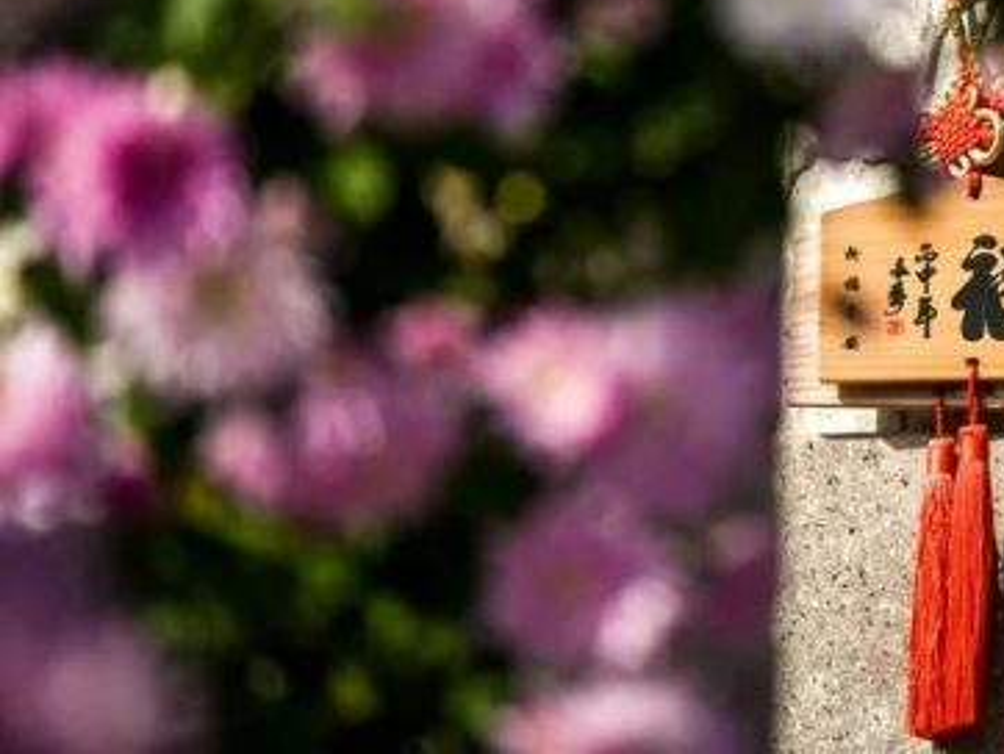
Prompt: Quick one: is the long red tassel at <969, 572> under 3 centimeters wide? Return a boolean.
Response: true

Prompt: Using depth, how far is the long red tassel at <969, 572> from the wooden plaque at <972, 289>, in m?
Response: 0.146 meters

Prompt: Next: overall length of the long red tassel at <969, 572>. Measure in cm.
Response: 16.0 centimeters

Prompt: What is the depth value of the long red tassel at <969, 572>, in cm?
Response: 163.8 centimeters

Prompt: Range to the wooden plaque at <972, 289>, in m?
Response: 1.720 meters

